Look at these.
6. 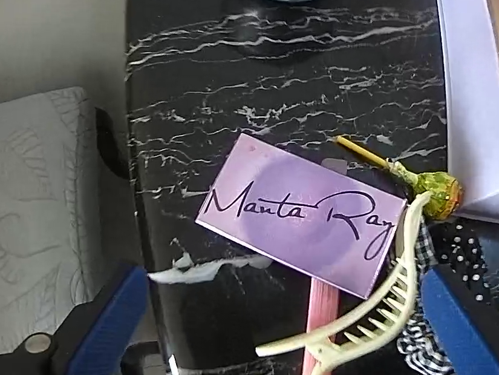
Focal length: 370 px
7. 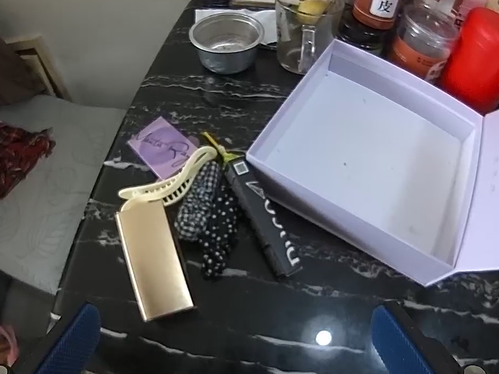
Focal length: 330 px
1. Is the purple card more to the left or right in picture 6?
right
